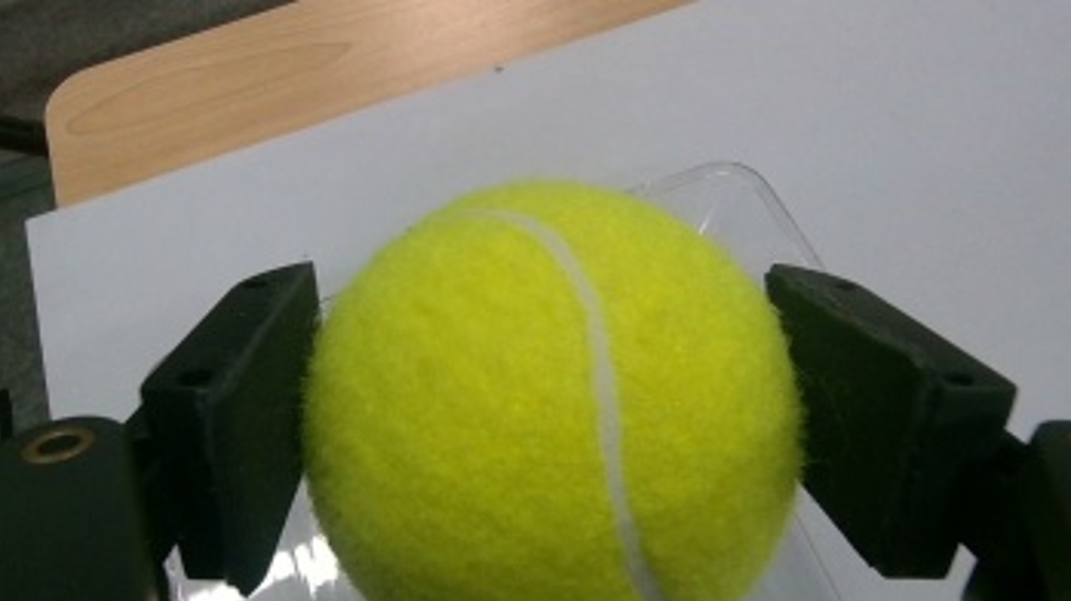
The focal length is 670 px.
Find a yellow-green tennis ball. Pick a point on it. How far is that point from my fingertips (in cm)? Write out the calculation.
Where the fingertips would meet: at (526, 339), depth ≈ 10.8 cm
Yellow-green tennis ball: at (553, 430), depth ≈ 7.7 cm
Ahead = object depth - fingertip depth = 7.7 - 10.8 = -3.1 cm
Right of the fingertips ≈ 0.2 cm
Down from the fingertips ≈ 1.2 cm
Total distance = sqrt(ahead^2 + right^2 + down^2) = sqrt((-3.1)^2 + 0.2^2 + 1.2^2) = 3.3 cm
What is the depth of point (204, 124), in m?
0.307
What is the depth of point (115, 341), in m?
0.243
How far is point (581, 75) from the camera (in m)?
0.276
